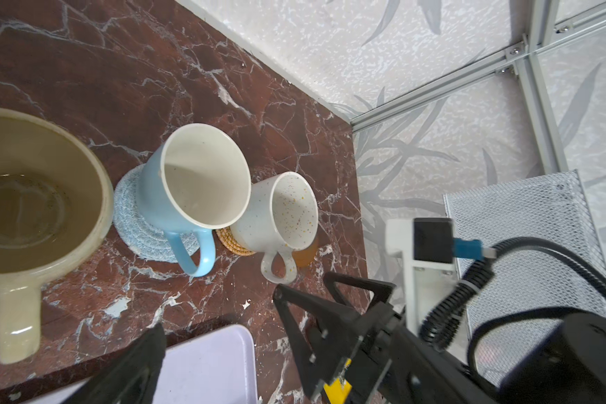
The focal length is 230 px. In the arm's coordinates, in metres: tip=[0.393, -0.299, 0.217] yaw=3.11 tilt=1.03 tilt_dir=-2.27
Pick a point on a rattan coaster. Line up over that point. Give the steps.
Rattan coaster: at (233, 245)
Going straight down, the gripper lands at: (124, 305)
Offset right in the picture ≈ 0.121 m
Offset up in the picture ≈ 0.064 m
Picture right, in the arm's axes = (cos(yaw), sin(yaw)) = (cos(3.11), sin(3.11)) = (-1.000, 0.032)
Picture up, in the arm's axes = (-sin(yaw), cos(yaw)) = (-0.032, -1.000)
Move = offset right × picture right + offset up × picture up = 0.121 × (-1.000, 0.032) + 0.064 × (-0.032, -1.000) = (-0.123, -0.060) m
Target = tip + move = (0.393, -0.299) + (-0.123, -0.060) = (0.270, -0.359) m
Length of the move = √((-0.123)² + (-0.060)²) = 0.137 m
Lined up to begin with (within 0.02 m)? 0.137 ≥ 0.02, so no
